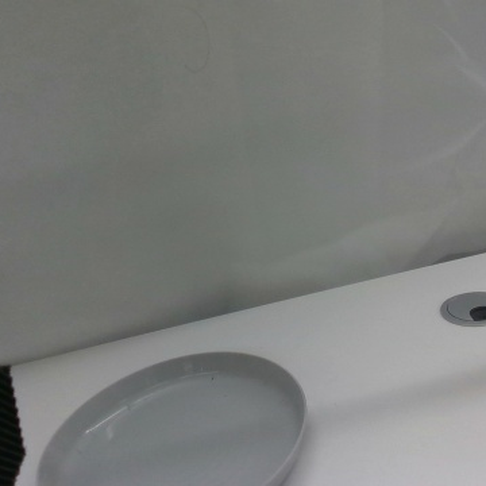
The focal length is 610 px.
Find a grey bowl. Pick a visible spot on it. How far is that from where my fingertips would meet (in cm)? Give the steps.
Where the fingertips would meet: at (283, 404), depth ≈ 11.9 cm
Grey bowl: at (177, 419), depth ≈ 46.2 cm
Forward = object depth - fingertip depth = 46.2 - 11.9 = 34.3 cm
Right of the fingertips ≈ -6.1 cm
Down from the fingertips ≈ 10.2 cm
Total distance = √(forward² + right² + down²) = √(34.3² + (-6.1)² + 10.2²) = 36.3 cm
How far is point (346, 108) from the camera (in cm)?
58.8
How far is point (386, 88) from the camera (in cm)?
59.0
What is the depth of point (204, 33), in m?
0.541
